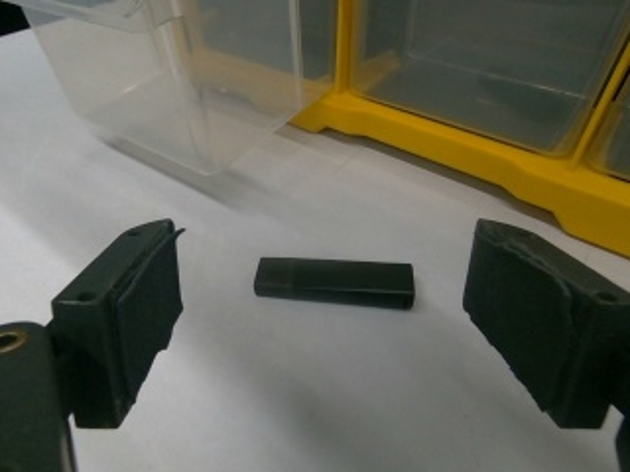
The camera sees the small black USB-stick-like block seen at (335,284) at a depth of 16.3 cm.
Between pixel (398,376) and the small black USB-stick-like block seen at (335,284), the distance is 3.9 cm.
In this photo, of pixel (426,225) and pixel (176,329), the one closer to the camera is pixel (176,329).
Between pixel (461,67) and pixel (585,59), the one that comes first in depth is pixel (585,59).
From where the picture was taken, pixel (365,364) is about 14.9 cm away.
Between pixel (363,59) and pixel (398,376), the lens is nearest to pixel (398,376).
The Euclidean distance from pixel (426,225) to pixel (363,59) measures 9.5 cm.
